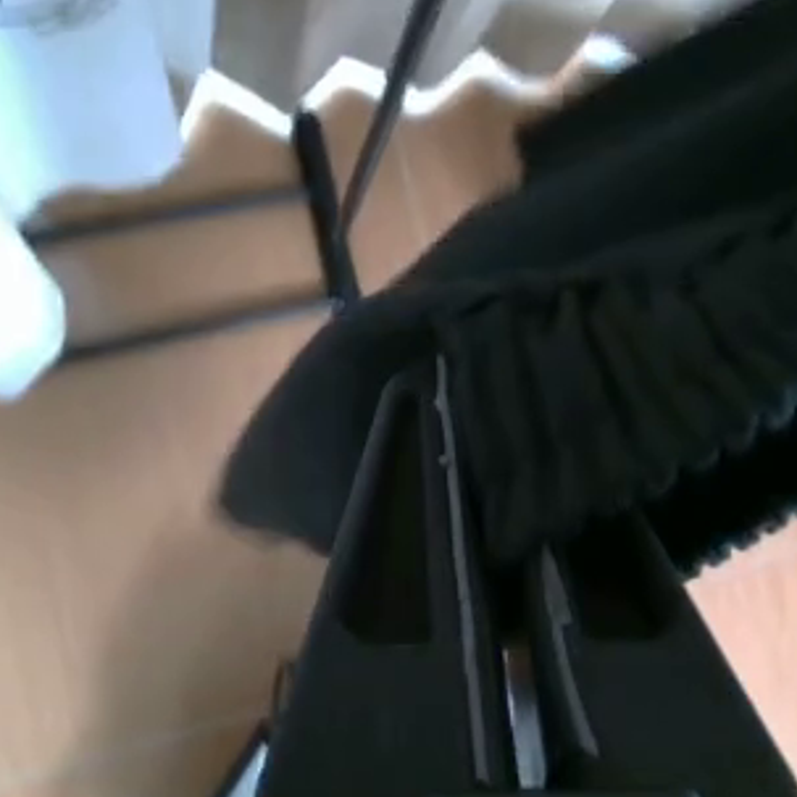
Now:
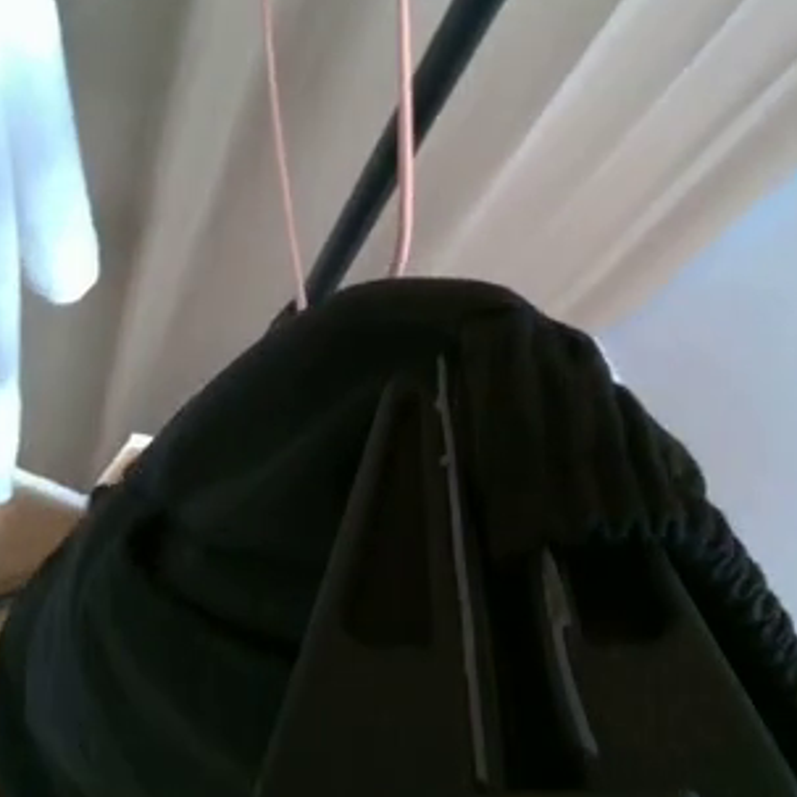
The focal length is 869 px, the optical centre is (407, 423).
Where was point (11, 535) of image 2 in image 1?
[216, 150]
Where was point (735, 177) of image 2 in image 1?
out of view
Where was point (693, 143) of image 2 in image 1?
out of view
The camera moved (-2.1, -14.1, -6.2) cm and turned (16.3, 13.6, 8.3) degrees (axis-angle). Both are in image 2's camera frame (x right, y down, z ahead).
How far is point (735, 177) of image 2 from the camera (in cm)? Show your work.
Same point in image 1: out of view, so can't triangulate
Depth by eye ~ 127.4 cm
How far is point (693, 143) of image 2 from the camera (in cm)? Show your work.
Same point in image 1: out of view, so can't triangulate
Depth by eye ~ 111.2 cm
